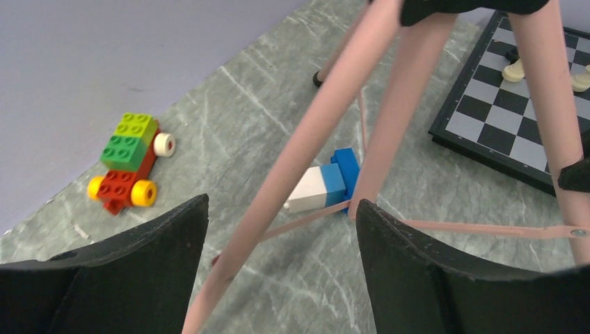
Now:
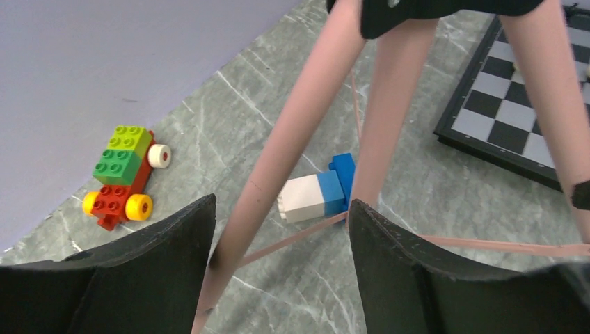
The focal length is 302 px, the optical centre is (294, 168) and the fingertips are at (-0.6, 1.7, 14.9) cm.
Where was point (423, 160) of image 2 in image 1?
[418, 158]
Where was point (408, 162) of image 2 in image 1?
[404, 159]
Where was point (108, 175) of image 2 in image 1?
[114, 160]
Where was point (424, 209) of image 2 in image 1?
[418, 203]
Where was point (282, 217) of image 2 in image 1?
[285, 207]
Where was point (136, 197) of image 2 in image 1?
[142, 183]
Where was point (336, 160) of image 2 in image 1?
[338, 154]
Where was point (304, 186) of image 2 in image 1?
[306, 178]
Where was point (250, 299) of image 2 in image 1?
[253, 283]
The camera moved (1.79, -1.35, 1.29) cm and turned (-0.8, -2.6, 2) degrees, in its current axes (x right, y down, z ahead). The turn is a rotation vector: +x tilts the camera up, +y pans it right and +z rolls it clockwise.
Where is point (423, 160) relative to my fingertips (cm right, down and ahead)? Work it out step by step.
Match in image 1: (418, 158)
Lens distortion: small
Without the rotation = (418, 158) rotated by (0.8, 2.6, -2) degrees = (434, 149)
Shift in x = 434 - 423 = 11 px
Pixels from centre = 434 - 294 = 140 px
Depth = (focal length * move right - pixels from centre * move ahead) / shift = (302 * 1.79 - 140 * 1.29) / 11 = (540.58 - 180.6) / 11 = 359.98 / 11 = 32.7 cm
Right of the camera = (x - centre x) * depth / focal length = (423 - 294) * 32.7 / 302 = 14.0 cm
Down from the camera = (y - centre y) * depth / focal length = (160 - 168) * 32.7 / 302 = -0.9 cm
Offset = (right, down, depth) - fingertips = (14.0, -0.9, 32.7) - (-0.6, 1.7, 14.9) = (14.6, -2.6, 17.8) cm
Would closing now pinch that exact spot? no
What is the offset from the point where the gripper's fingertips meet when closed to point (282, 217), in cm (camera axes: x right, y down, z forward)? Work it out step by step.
Match in image 1: (285, 207)
Lens distortion: small
Without the rotation = (285, 207) rotated by (0.8, 2.6, -2) degrees = (300, 203)
Shift in x = 300 - 282 = 18 px
Pixels from centre = 300 - 294 = 6 px
Depth = (focal length * move right - pixels from centre * move ahead) / shift = (302 * 1.79 - 6 * 1.29) / 18 = (540.58 - 7.74) / 18 = 532.84 / 18 = 29.6 cm
Right of the camera = (x - centre x) * depth / focal length = (282 - 294) * 29.6 / 302 = -1.2 cm
Down from the camera = (y - centre y) * depth / focal length = (217 - 168) * 29.6 / 302 = 4.8 cm
Offset = (right, down, depth) - fingertips = (-1.2, 4.8, 29.6) - (-0.6, 1.7, 14.9) = (-0.6, 3.1, 14.7) cm
Would closing now pinch that exact spot? no
